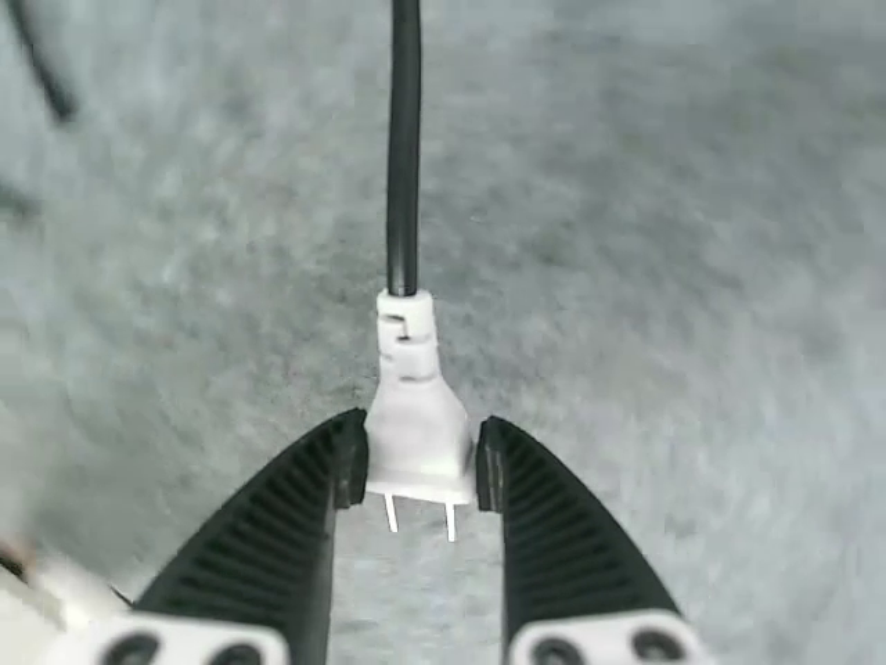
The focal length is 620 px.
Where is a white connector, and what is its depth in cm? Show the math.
Position in the image: (417, 419)
Opposite edges: (367, 417), (466, 415)
Apparent size = sqrt((466 - 367)^2 + (417 - 415)^2) = 99 px
Real size: about 1.9 cm
Depth = focal length * real size / apparent size = 620 * 1.9 / 99 = 11.9 cm
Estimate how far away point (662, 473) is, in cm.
18.7
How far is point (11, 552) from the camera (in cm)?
23.0
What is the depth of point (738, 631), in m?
0.215
